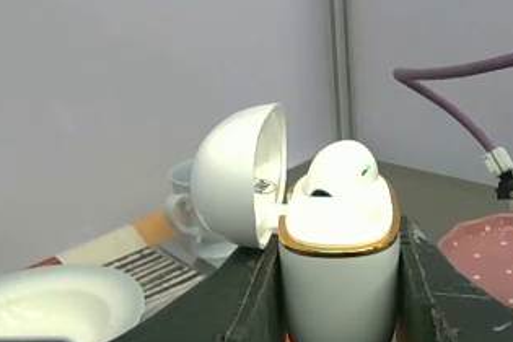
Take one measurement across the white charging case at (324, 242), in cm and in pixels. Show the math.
Real size ≈ 5.2 cm
Edges: (234, 115), (392, 338)
Size in pixels = √((392 − 234)² + (338 − 115)²) = 273 px
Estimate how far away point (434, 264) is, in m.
0.11
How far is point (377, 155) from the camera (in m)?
1.06
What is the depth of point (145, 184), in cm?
80.1
